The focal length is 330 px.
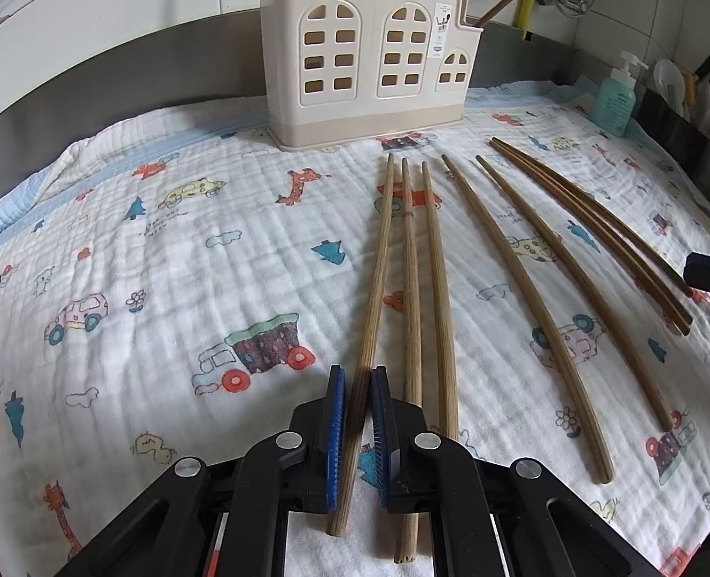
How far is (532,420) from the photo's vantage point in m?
0.118

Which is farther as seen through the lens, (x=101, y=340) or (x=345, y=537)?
(x=101, y=340)

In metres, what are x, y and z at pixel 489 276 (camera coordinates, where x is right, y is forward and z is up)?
(0.072, 0.167, 0.007)

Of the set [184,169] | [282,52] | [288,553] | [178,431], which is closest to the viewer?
[288,553]

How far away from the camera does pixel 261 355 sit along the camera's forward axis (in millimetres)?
133

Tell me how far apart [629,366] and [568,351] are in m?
0.047

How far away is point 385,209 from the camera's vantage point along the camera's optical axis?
0.191 metres

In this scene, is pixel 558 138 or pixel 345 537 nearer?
pixel 345 537

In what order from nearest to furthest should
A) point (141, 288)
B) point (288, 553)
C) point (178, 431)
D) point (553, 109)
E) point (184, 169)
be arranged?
point (288, 553) < point (178, 431) < point (141, 288) < point (184, 169) < point (553, 109)

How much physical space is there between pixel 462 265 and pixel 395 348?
6.4cm

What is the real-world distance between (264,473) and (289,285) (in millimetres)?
105

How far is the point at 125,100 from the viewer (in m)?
0.227

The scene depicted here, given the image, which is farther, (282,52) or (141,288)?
(282,52)

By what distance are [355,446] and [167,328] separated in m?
0.101

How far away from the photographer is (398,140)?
0.256 metres

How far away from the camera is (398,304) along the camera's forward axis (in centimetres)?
15.3

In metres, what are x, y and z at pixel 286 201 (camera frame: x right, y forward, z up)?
(-0.043, 0.198, 0.054)

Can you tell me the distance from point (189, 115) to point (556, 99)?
575mm

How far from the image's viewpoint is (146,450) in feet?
0.334

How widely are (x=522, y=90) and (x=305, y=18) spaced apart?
17.29 inches

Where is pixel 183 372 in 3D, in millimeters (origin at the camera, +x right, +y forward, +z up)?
(-74, 125, -36)

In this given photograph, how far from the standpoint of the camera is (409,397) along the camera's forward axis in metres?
0.123

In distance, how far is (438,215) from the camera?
19.6cm
